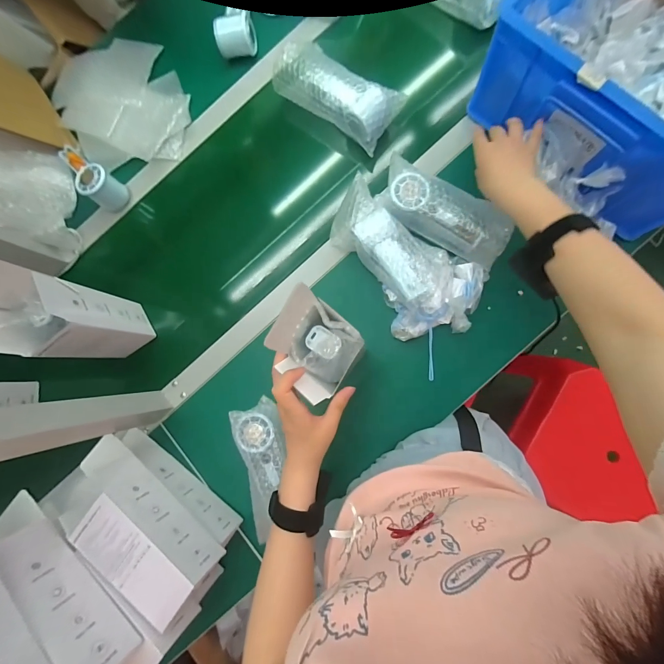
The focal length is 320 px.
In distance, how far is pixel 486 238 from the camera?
46.4 centimetres

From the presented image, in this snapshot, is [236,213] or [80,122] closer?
[80,122]

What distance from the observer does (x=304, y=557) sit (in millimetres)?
347

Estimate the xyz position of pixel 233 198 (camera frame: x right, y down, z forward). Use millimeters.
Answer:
(-274, -372, 907)

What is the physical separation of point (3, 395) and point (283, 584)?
0.543 meters

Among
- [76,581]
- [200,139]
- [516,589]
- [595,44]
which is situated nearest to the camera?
[516,589]

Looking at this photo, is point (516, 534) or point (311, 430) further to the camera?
point (311, 430)

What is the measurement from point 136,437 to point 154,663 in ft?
0.970

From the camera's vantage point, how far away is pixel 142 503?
0.420m

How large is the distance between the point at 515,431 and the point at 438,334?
0.410 m

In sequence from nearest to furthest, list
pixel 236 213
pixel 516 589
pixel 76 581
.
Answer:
pixel 516 589 → pixel 76 581 → pixel 236 213

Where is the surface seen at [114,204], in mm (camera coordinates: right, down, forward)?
(-401, -235, 598)

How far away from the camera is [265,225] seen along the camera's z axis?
100.4 centimetres

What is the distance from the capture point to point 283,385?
1.083 ft

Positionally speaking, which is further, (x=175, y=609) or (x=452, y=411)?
(x=452, y=411)

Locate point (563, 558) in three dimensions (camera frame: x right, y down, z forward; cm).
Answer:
(11.0, 10.8, 15.4)

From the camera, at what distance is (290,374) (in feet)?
1.107

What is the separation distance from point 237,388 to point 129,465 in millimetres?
184

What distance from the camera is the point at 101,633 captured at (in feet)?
1.139

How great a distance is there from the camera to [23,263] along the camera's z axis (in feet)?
1.886

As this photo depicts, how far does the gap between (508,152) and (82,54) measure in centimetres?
82.9

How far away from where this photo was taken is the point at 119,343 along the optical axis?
520mm

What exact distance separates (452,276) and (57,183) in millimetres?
723
